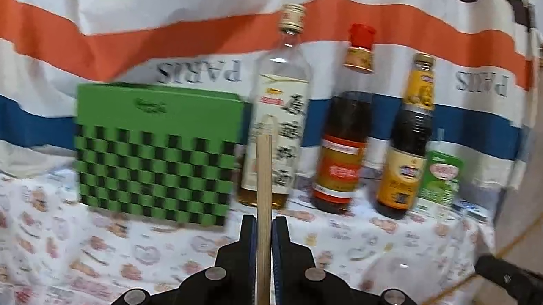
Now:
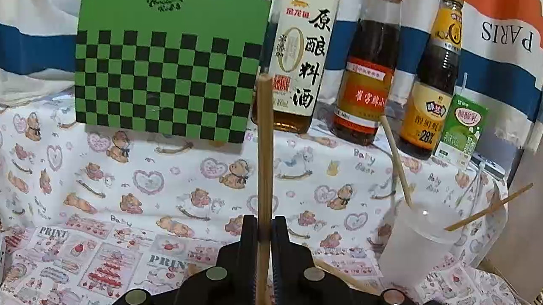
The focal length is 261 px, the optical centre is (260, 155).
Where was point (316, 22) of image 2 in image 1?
[289, 108]
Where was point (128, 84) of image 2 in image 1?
[123, 175]
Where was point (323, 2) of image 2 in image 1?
[296, 87]
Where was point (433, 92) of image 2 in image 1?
[406, 157]
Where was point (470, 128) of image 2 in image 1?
[447, 181]
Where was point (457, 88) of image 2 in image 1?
[433, 144]
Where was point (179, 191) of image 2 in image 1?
[173, 263]
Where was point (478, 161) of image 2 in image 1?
[460, 208]
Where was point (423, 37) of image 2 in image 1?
[396, 102]
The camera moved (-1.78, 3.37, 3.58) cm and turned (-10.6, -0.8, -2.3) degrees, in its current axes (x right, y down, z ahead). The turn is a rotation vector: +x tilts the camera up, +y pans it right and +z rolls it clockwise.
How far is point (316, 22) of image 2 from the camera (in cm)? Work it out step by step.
In image 1: (289, 108)
Lens distortion: too large to triangulate
Depth by eye ≈ 24.2 cm
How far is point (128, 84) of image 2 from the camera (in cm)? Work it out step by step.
In image 1: (123, 175)
Lens distortion: too large to triangulate
Depth by eye ≈ 20.3 cm
